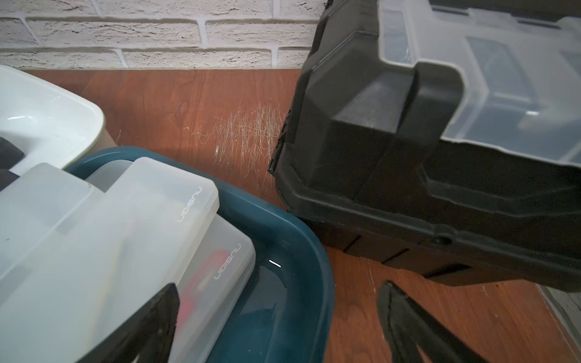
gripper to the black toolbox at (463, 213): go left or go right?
right
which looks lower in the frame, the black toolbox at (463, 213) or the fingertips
the fingertips
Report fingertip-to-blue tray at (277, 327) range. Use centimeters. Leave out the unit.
10.1
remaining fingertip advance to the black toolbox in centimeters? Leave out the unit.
2.9
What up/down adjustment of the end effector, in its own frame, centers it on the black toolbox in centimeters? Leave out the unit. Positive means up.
2.3
